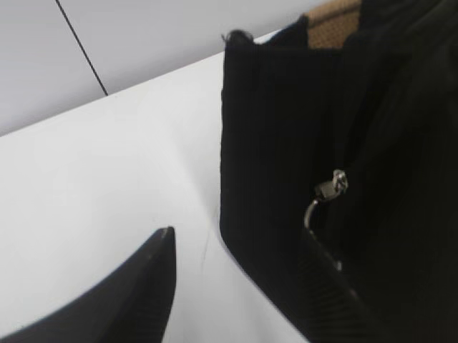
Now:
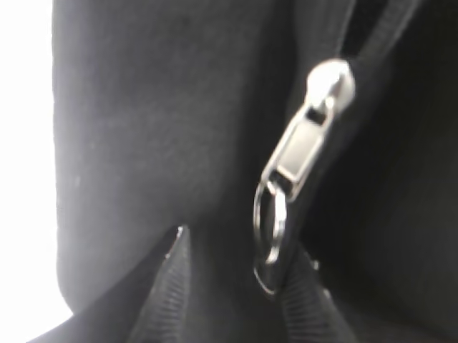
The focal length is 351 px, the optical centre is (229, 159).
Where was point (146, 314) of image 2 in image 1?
on the gripper
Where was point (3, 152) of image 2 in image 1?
[190, 167]
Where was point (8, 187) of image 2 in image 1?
[197, 191]
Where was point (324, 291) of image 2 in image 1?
on the gripper
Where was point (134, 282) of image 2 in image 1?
on the gripper
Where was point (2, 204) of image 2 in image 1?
[196, 202]
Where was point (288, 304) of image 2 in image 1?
on the gripper
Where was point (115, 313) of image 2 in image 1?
on the gripper
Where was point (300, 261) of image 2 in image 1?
on the gripper
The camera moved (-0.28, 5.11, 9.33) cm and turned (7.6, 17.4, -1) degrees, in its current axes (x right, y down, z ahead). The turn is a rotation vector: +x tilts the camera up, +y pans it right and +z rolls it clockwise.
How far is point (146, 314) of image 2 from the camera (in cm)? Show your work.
Same point in image 1: it moves with the camera, so can't triangulate
Estimated depth ≈ 7.2 cm
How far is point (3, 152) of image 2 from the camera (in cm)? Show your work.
Same point in image 1: (190, 167)
Lens distortion: small
With the camera's turn undone = (190, 167) rotated by (-7.6, -17.4, 1) degrees = (73, 215)
Parallax in x = 73 - 3 = 70 px
Pixels from centre = 73 - 229 = -156 px
Depth = (focal length * move right - pixels from centre * move ahead) / parallax = (351 * (-0.28) - (-156) * 9.33) / 70 = (-98.28 - (-1455.48)) / 70 = 1357.2 / 70 = 19.4 cm
